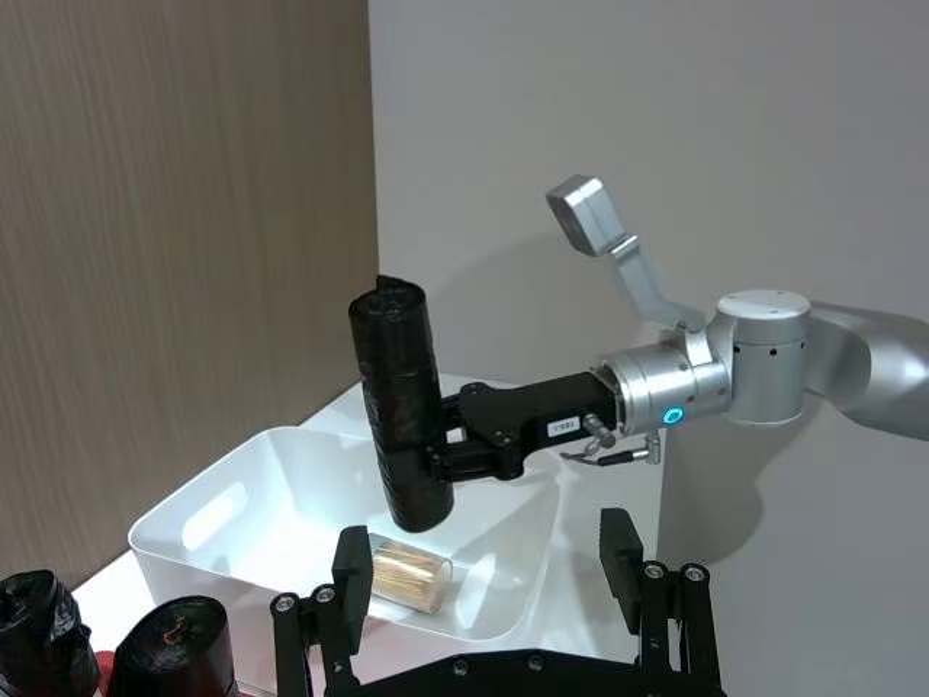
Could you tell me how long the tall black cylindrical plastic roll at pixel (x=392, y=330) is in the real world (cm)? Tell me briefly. It's 16.1 centimeters long.
